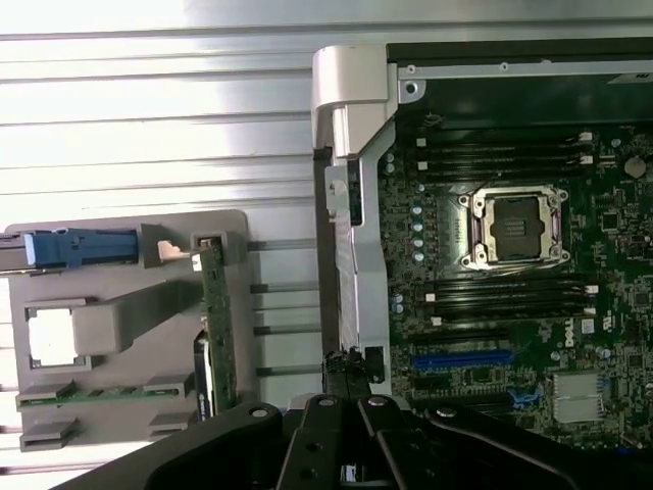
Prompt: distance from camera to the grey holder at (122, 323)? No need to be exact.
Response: It's 0.23 metres away.

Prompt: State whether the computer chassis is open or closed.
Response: The computer chassis is open.

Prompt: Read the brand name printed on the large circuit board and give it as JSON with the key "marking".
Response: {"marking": "DELL"}

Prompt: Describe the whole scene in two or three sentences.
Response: An open computer chassis with a green motherboard sits on a ribbed metal surface. To its left is a grey holder carrying computer parts, including a blue-fronted part, a silver square and green circuit boards. Black gripper parts reach in from the bottom edge.

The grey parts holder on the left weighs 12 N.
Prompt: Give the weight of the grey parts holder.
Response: 12 N

